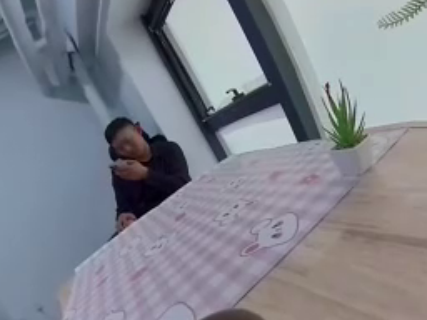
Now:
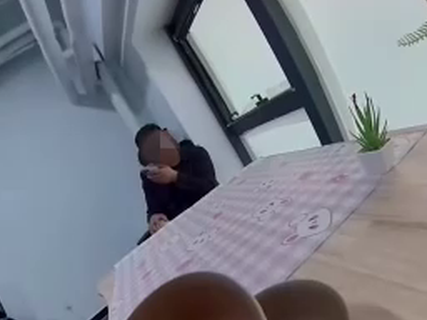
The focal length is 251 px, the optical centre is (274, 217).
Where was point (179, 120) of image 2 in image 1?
[152, 115]
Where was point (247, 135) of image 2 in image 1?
[223, 131]
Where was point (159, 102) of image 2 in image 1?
[132, 95]
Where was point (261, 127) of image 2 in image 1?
[236, 123]
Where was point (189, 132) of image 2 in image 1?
[162, 127]
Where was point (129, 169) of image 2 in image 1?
[101, 164]
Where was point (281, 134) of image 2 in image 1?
[257, 131]
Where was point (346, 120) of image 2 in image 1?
[321, 115]
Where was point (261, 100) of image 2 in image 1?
[237, 95]
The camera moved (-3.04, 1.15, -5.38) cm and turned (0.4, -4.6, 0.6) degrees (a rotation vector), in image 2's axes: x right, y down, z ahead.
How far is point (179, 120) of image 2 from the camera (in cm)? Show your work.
In image 1: (152, 115)
Lens distortion: too large to triangulate
Estimated depth ≈ 165.8 cm
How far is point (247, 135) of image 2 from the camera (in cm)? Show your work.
In image 1: (223, 131)
Lens distortion: small
Corrected for the turn = (223, 131) rotated by (-0.4, 4.6, -0.6) degrees = (243, 134)
Shift in x = 243 - 247 = -4 px, too small to triangulate
Estimated depth ≈ 180.6 cm
